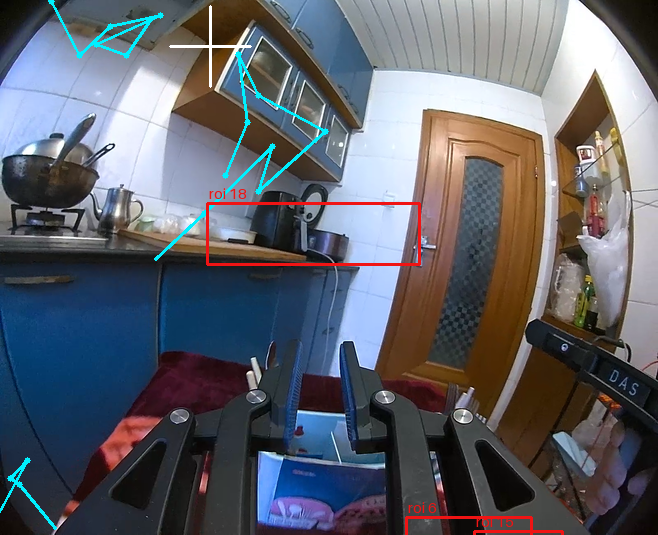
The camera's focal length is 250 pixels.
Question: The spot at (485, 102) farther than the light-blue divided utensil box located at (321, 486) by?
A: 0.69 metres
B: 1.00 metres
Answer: B

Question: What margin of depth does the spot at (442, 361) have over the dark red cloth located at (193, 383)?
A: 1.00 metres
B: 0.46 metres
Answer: A

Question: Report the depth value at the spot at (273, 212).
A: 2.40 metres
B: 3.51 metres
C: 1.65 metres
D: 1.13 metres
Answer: D

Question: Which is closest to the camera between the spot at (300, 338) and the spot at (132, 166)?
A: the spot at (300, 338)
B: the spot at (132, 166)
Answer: B

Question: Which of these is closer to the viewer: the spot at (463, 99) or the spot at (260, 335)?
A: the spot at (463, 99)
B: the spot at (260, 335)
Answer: B

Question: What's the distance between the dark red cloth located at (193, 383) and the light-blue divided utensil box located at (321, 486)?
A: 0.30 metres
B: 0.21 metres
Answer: A

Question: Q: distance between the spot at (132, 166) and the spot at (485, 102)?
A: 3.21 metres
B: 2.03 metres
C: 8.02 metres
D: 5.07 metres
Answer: B

